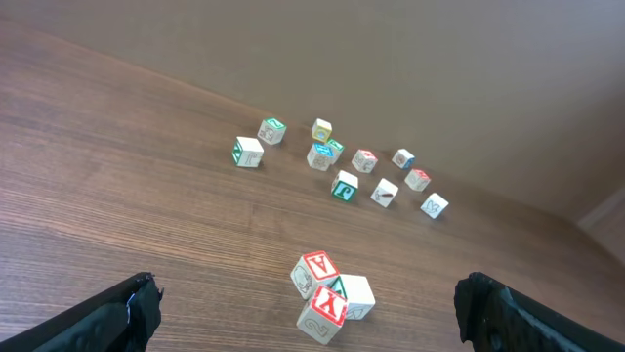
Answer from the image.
In the robot's wrist image, does the tool tip move up or down to aim at the cube at pixel (322, 317)?

down

Along the gripper's pointing direction, would the cube at pixel (322, 317) lie beyond a 0.2 m advance? Return a boolean.

false

